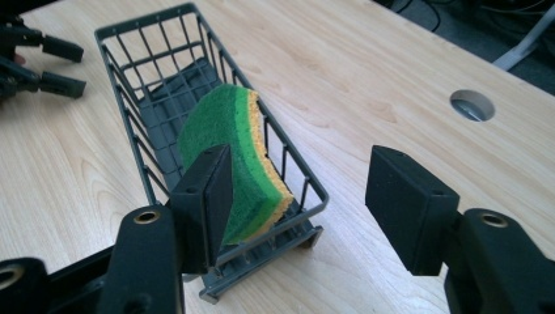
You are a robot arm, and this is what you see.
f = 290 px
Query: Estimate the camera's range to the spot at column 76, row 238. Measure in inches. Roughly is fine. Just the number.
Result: 10
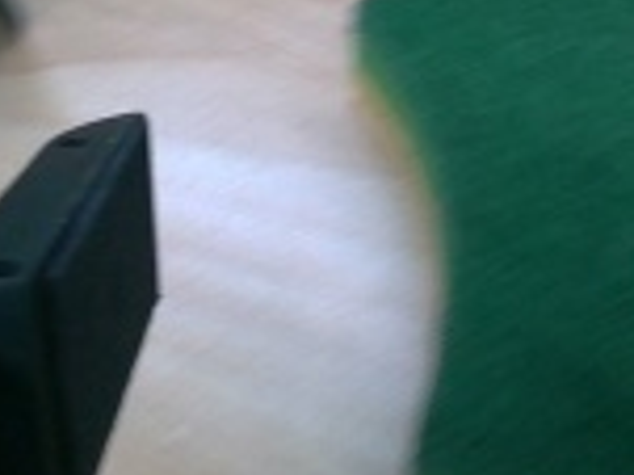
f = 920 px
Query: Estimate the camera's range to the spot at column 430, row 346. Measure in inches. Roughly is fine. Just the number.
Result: 6
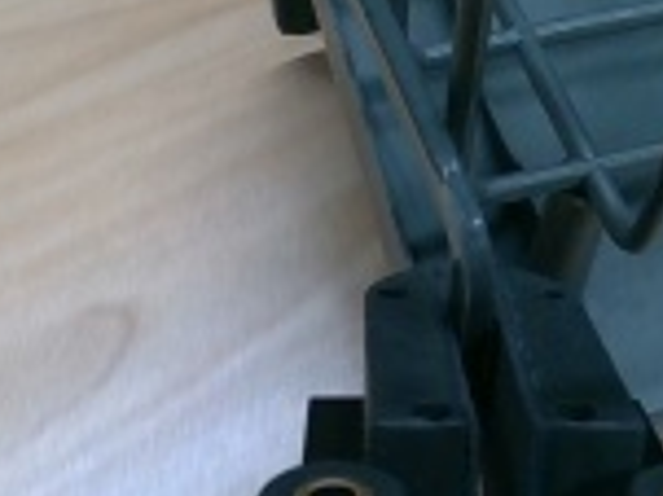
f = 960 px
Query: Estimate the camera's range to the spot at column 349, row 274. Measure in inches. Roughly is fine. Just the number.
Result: 6
